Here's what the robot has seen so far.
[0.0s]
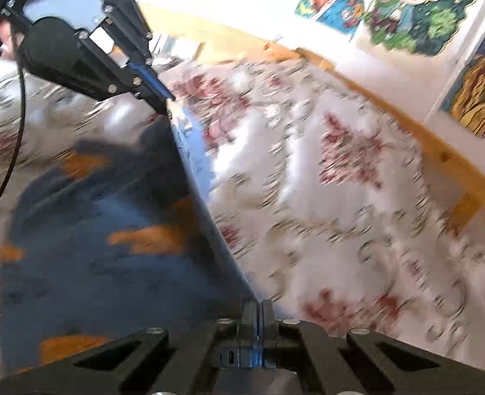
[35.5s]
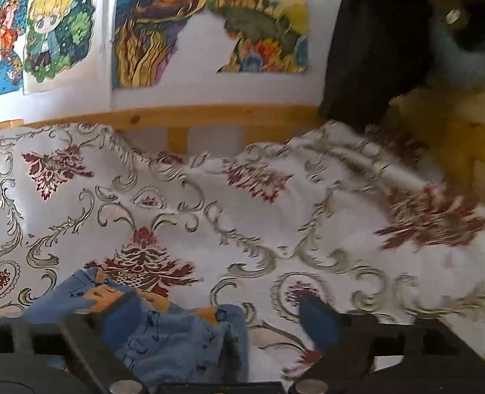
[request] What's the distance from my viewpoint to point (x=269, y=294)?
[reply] 31.2 centimetres.
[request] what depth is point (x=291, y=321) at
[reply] 26.8 centimetres.
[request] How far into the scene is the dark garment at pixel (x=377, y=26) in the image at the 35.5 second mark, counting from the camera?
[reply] 41.7 centimetres.
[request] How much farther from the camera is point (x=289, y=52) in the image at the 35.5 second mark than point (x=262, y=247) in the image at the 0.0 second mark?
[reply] 37.9 centimetres.
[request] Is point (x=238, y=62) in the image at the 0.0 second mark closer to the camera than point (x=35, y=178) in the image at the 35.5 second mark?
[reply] No.
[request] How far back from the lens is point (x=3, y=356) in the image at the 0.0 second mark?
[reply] 15.3 centimetres.
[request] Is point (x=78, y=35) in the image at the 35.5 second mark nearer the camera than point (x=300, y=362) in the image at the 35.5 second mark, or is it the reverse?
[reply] Point (x=300, y=362) in the image at the 35.5 second mark.
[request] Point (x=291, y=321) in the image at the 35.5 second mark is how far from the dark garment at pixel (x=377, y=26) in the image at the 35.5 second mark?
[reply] 44.6 centimetres.
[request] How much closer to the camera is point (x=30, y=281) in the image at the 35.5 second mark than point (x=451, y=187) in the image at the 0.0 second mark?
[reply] 23.9 centimetres.
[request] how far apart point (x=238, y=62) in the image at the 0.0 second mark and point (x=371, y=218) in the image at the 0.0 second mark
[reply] 36.3 centimetres.
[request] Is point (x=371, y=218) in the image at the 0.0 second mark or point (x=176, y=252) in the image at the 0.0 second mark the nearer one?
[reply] Point (x=176, y=252) in the image at the 0.0 second mark.
